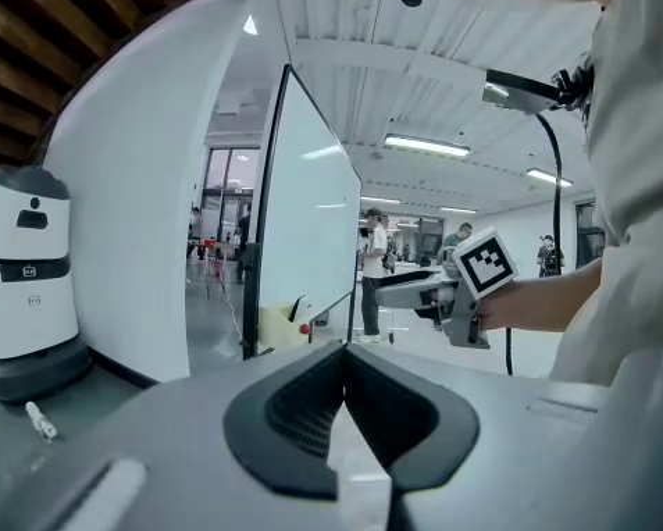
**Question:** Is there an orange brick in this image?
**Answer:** No

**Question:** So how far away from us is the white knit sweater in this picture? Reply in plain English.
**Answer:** I don't see the white knit sweater anywhere in the frame.

